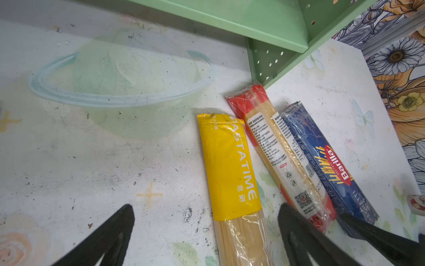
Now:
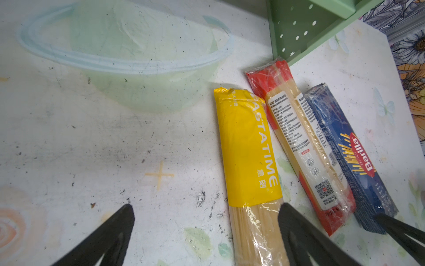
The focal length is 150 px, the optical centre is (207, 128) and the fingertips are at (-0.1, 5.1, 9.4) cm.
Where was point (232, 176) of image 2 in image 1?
[214, 193]
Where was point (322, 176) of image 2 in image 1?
[301, 187]
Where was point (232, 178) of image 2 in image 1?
[214, 194]
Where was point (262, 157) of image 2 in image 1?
[241, 173]
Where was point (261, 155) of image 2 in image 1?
[240, 172]
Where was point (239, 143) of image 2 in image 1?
[220, 162]
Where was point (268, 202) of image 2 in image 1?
[248, 215]
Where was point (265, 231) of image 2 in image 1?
[246, 242]
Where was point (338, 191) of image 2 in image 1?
[316, 201]
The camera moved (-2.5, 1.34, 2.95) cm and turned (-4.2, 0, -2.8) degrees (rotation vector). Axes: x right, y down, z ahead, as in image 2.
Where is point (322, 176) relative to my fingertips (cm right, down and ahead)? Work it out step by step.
Match in image 1: (301, 187)
Lens distortion: small
With the camera's turn undone = (301, 187) rotated by (4.2, 0, 2.8) degrees = (296, 179)
Shift in x = 296 - 322 = -26 px
Pixels from centre = 296 - 207 = 89 px
Depth = (focal length · move right - pixels from centre · move ahead) / shift = (150 · (-2.5) - 89 · 2.95) / (-26) = (-375 - 262.55) / (-26) = -637.55 / (-26) = 24.5 cm
Right of the camera ≈ 19.0 cm
Down from the camera ≈ 7.4 cm
Offset = (right, down, depth) - fingertips = (19.0, 7.4, 24.5) - (-0.1, 5.1, 9.4) = (19.1, 2.3, 15.1) cm
Between the fingers? no
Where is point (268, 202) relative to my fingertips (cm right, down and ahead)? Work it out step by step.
Match in image 1: (248, 215)
Lens distortion: small
With the camera's turn undone = (248, 215) rotated by (4.2, 0, 2.8) degrees = (243, 203)
Shift in x = 243 - 268 = -25 px
Pixels from centre = 243 - 207 = 36 px
Depth = (focal length · move right - pixels from centre · move ahead) / shift = (150 · (-2.5) - 36 · 2.95) / (-25) = (-375 - 106.2) / (-25) = -481.2 / (-25) = 19.2 cm
Right of the camera ≈ 7.9 cm
Down from the camera ≈ 9.0 cm
Offset = (right, down, depth) - fingertips = (7.9, 9.0, 19.2) - (-0.1, 5.1, 9.4) = (8.0, 3.9, 9.8) cm
Between the fingers? no
